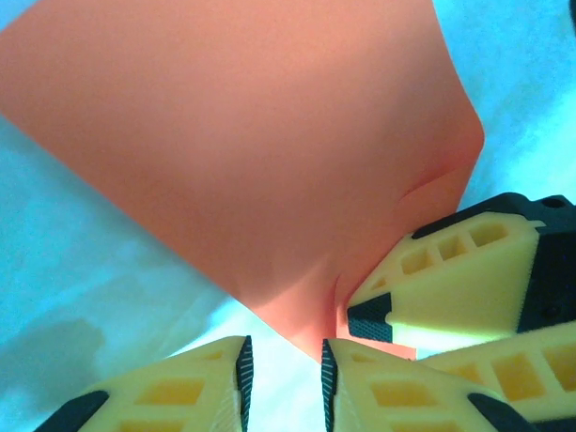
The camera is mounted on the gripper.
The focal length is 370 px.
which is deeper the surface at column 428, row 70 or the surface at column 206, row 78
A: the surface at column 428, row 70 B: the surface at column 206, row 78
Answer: A: the surface at column 428, row 70
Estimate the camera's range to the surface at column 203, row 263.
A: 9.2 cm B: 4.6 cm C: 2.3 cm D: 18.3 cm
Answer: A: 9.2 cm
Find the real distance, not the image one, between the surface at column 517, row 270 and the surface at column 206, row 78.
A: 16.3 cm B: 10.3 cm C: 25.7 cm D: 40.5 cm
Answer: B: 10.3 cm
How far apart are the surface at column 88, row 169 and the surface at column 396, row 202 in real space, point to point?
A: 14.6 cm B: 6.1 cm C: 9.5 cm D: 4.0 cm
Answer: C: 9.5 cm
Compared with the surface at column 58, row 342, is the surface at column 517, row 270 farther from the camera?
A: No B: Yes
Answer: B: Yes
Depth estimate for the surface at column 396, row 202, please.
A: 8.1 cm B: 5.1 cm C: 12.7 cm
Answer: C: 12.7 cm
